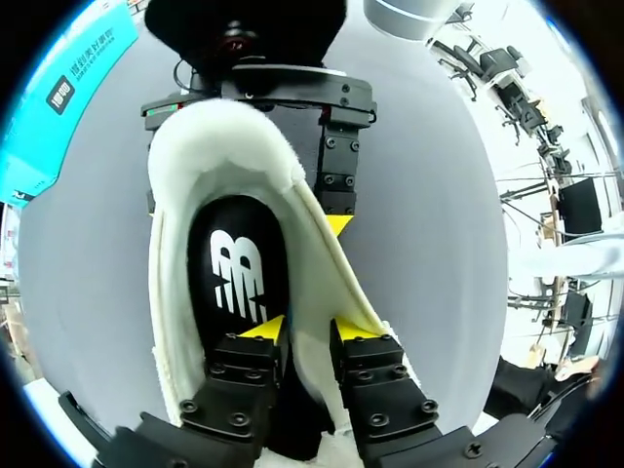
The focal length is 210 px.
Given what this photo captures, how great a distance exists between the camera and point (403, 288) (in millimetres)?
171

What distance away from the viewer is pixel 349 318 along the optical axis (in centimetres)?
9.7

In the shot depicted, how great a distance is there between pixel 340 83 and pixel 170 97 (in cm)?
9.7

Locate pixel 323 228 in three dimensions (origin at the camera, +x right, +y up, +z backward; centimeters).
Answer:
(0.5, 0.4, -8.5)

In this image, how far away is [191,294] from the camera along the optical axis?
0.092 metres

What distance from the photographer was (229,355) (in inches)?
2.75

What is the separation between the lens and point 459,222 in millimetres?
193

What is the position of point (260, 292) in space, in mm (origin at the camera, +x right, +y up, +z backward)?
(-27, -29, -106)

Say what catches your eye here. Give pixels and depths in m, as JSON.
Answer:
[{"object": "black insole", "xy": [240, 273], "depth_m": 0.102}]

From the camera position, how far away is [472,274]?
7.48 inches

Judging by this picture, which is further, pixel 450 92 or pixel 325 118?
pixel 450 92

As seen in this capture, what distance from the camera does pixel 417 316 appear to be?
17.1 cm

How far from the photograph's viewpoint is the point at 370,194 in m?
0.176

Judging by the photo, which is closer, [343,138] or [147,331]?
[343,138]

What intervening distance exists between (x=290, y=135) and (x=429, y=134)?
0.175m

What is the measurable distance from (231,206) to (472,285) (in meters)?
0.264

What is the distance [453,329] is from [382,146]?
0.218 m

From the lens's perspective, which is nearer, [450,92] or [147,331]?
[147,331]
